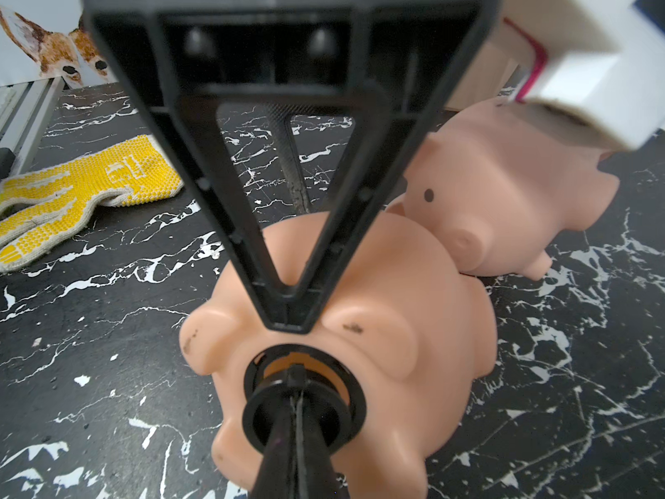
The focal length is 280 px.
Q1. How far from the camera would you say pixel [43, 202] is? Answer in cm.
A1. 23.2

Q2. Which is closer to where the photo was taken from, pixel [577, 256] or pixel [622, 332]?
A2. pixel [622, 332]

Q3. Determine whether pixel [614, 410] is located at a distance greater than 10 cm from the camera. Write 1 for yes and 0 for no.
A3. 1

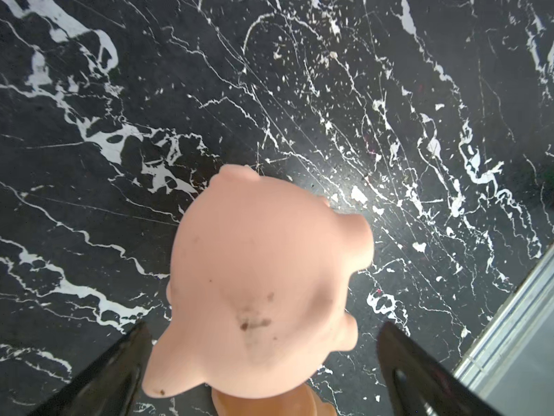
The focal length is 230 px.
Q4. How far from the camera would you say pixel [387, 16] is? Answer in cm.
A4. 18.9

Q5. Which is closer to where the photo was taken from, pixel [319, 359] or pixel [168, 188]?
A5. pixel [319, 359]

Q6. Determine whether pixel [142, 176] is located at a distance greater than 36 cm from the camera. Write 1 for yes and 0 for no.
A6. 0

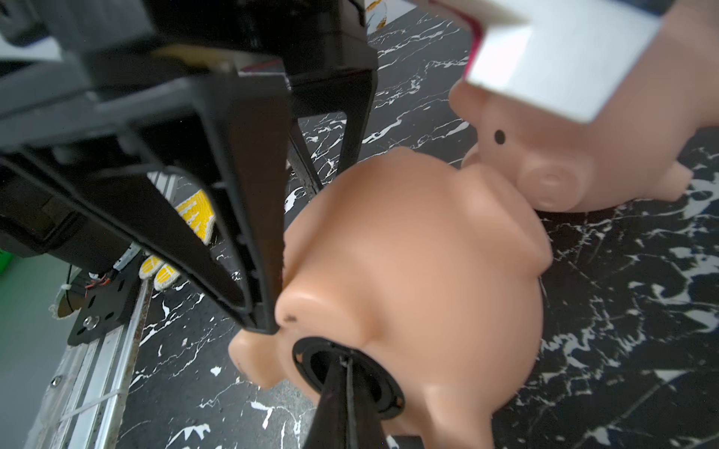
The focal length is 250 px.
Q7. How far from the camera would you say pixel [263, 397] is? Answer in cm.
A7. 16.6

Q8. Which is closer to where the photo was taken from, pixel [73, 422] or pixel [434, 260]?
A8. pixel [434, 260]

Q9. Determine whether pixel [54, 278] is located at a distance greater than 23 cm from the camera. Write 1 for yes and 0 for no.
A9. 1

